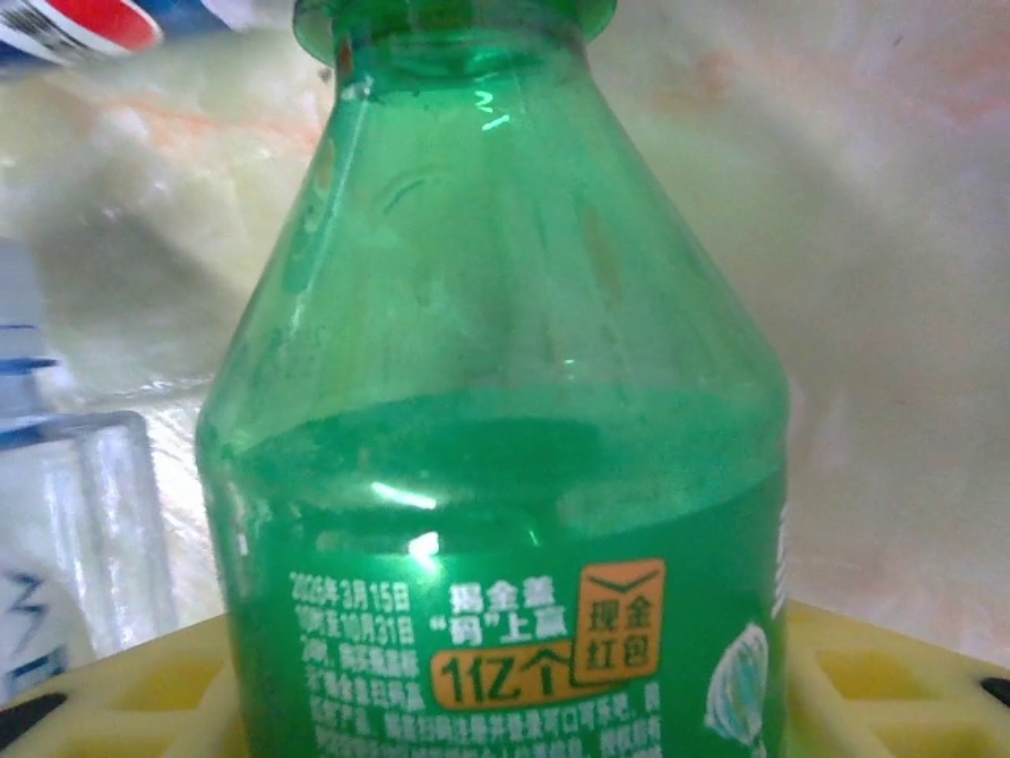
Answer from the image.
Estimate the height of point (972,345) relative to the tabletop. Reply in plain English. Its height is 0.0 cm.
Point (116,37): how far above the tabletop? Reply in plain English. Its height is 2.8 cm.
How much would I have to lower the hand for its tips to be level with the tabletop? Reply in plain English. The drop is 2.2 cm.
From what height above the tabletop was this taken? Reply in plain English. The camera is at 11.0 cm.
